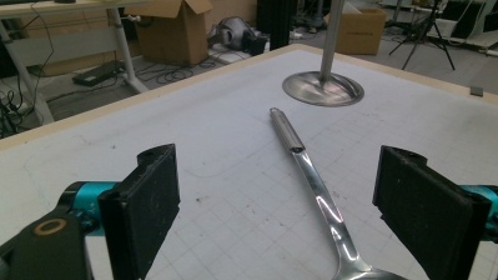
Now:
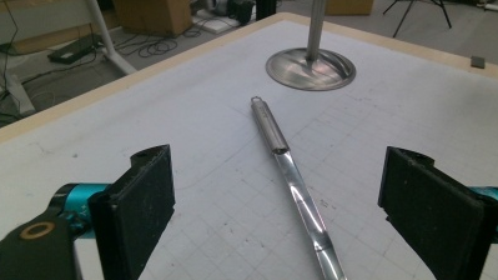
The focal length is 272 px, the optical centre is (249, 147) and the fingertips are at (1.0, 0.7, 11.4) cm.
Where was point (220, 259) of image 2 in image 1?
[243, 233]
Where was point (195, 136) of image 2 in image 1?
[219, 137]
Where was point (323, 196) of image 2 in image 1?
[335, 189]
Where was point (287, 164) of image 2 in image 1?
[304, 160]
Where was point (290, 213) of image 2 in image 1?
[305, 200]
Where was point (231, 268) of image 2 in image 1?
[253, 240]
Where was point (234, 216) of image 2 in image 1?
[255, 200]
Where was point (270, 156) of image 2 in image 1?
[287, 155]
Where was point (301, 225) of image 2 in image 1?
[316, 210]
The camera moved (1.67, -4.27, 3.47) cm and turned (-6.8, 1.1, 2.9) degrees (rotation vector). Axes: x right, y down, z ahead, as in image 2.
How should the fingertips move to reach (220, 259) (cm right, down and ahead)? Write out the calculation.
In image 1: (243, 233)
Lens distortion: small
With the camera's turn undone = (243, 233) rotated by (6.8, -1.1, -2.9) degrees = (241, 199)
Parallax in y = 199 - 259 = -60 px
Pixels from centre = 199 - 147 = 52 px
Depth = (focal length × move down - pixels from centre × move ahead) / parallax = (272 × (-4.27) - 52 × 3.47) / (-60) = (-1161.44 - 180.44) / (-60) = -1341.88 / (-60) = 22.4 cm
Right of the camera = (x - centre x) × depth / focal length = (220 - 249) × 22.4 / 272 = -2.4 cm
Down from the camera = (y - centre y) × depth / focal length = (259 - 147) × 22.4 / 272 = 9.2 cm
From the fingertips = (right, down, depth) - fingertips = (-2.4, 9.2, 22.4) - (1.0, 0.7, 11.4) = (-3.4, 8.5, 11.0) cm
Between the fingers? no
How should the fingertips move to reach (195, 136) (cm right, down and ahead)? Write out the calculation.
In image 1: (219, 137)
Lens distortion: small
With the camera's turn undone = (219, 137) rotated by (6.8, -1.1, -2.9) degrees = (212, 106)
Parallax in y = 106 - 136 = -30 px
Pixels from centre = 106 - 147 = -41 px
Depth = (focal length × move down - pixels from centre × move ahead) / parallax = (272 × (-4.27) - (-41) × 3.47) / (-30) = (-1161.44 - (-142.27)) / (-30) = -1019.17 / (-30) = 34.0 cm
Right of the camera = (x - centre x) × depth / focal length = (195 - 249) × 34.0 / 272 = -6.8 cm
Down from the camera = (y - centre y) × depth / focal length = (136 - 147) × 34.0 / 272 = -1.4 cm
From the fingertips = (right, down, depth) - fingertips = (-6.8, -1.4, 34.0) - (1.0, 0.7, 11.4) = (-7.8, -2.1, 22.6) cm
Between the fingers? no
